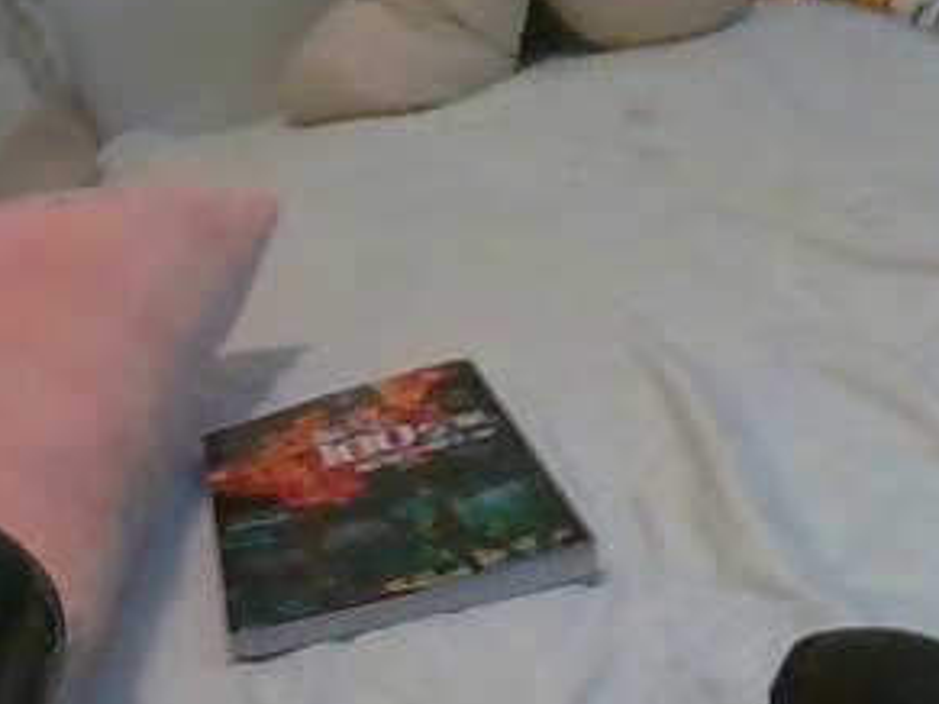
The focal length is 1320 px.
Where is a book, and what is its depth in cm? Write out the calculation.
Pixel: (379, 502)
Edges: (217, 542), (540, 465)
Span in pixels = √((540 - 217)² + (542 - 465)²) = 332 px
True span ≈ 13.7 cm
Distance = focal length · true span / span in pixels = 1320 · 13.7 / 332 = 54.5 cm
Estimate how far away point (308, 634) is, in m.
0.48
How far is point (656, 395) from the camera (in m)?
0.60
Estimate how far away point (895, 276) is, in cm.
65.8
